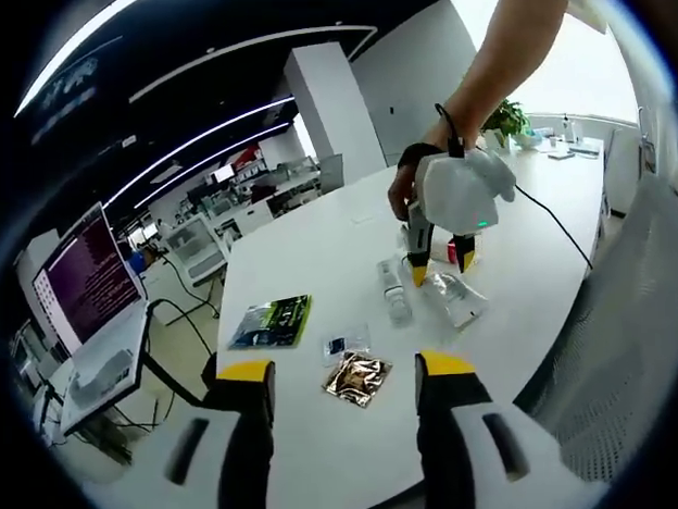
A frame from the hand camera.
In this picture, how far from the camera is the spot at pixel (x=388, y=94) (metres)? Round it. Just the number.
2.98
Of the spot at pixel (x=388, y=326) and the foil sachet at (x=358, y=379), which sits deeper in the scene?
spot at pixel (x=388, y=326)
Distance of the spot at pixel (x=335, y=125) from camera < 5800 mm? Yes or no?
yes
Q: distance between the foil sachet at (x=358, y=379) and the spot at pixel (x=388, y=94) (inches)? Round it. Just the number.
155
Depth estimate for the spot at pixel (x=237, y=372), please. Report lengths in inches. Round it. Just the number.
3
